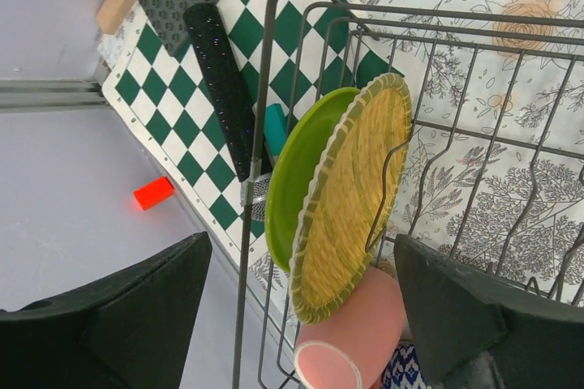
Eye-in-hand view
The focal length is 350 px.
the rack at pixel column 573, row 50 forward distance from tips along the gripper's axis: 0.152 m
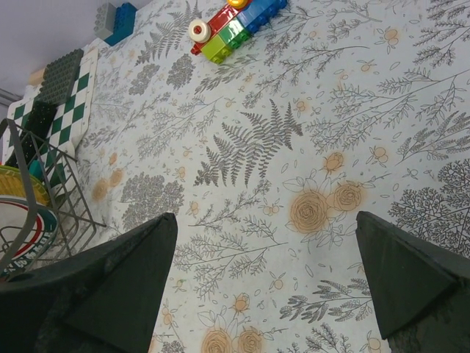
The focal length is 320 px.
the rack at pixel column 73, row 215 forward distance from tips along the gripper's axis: 0.155 m
